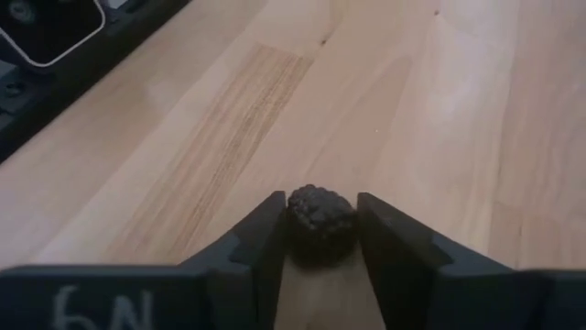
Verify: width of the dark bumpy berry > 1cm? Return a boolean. True
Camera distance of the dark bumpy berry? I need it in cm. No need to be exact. 10cm
